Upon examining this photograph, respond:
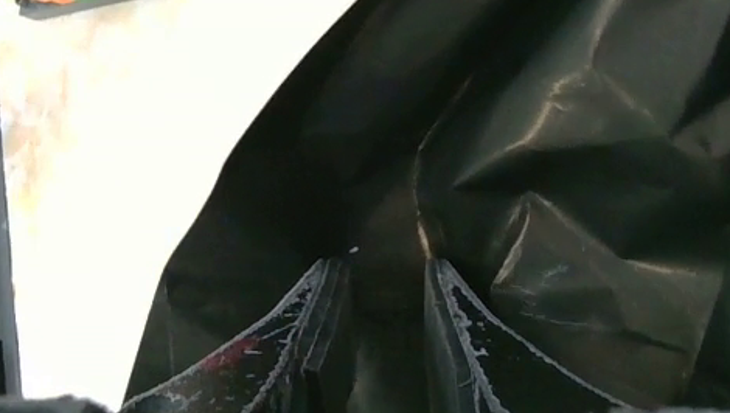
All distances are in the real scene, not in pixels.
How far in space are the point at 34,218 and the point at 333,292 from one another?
26.0cm

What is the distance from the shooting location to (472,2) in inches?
5.50

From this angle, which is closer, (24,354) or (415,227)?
(415,227)

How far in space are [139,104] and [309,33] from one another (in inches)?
3.95

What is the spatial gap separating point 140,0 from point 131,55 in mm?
25

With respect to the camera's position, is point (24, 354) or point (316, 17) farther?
point (24, 354)

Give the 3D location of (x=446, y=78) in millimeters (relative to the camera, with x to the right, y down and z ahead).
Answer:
(18, -29, 149)

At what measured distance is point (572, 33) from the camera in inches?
5.41

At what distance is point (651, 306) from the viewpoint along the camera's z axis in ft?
0.445

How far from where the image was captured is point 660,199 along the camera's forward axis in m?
0.134

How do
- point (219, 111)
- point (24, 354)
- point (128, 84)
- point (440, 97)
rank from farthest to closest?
point (24, 354) > point (128, 84) > point (219, 111) > point (440, 97)

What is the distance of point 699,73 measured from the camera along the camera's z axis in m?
0.125

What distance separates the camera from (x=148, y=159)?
0.915 ft

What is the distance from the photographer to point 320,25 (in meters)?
0.221

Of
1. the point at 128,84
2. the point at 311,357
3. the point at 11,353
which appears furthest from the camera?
the point at 11,353

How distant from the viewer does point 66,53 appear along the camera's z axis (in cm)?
33.4

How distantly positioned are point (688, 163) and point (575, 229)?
27 millimetres

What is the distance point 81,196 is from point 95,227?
19 mm

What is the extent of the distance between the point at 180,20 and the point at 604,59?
192 mm

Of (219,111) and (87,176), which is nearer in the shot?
(219,111)

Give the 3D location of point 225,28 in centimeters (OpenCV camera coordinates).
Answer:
(-5.2, -6.7, 25.4)

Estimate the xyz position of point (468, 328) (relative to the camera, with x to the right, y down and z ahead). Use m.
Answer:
(0.016, 0.018, 0.101)

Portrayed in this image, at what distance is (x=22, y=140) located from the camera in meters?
0.355
